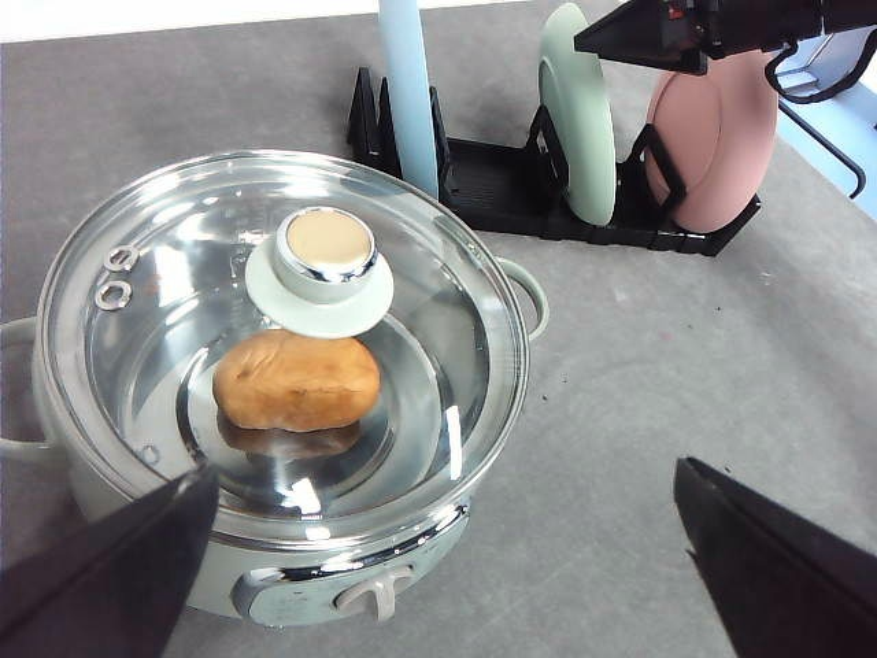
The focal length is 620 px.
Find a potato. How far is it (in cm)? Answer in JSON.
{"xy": [281, 380], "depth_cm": 34.7}
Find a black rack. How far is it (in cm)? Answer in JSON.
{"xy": [500, 188], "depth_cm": 65.3}
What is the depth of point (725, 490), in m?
0.091
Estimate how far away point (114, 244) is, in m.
0.322
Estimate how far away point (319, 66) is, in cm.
69.6
